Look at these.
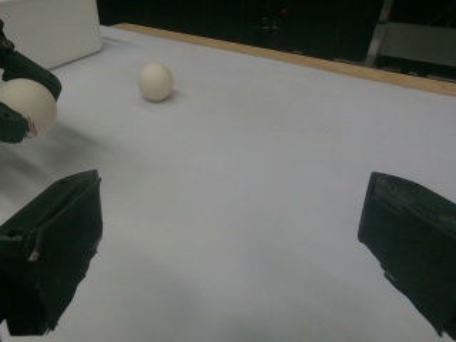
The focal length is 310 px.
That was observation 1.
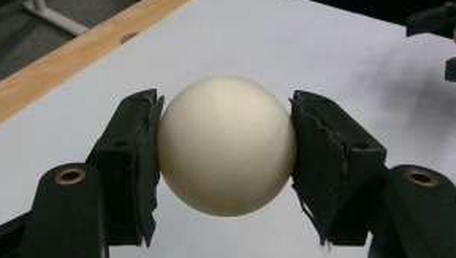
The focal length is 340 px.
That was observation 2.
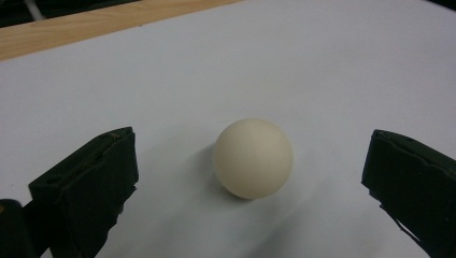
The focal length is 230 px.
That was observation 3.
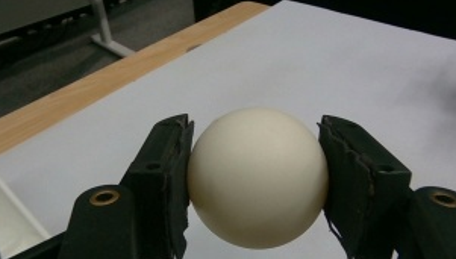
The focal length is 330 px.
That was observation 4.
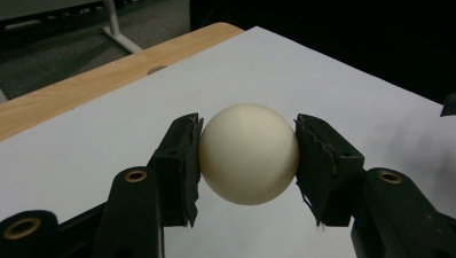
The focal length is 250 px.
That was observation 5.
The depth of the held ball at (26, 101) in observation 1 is 18.7 centimeters.
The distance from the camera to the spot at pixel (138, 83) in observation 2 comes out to 43.1 centimeters.
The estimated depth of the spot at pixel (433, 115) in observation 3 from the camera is 18.6 centimeters.
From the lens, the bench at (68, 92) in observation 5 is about 36.2 centimeters away.
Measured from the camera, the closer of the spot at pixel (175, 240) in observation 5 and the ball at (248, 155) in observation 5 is the ball at (248, 155) in observation 5.
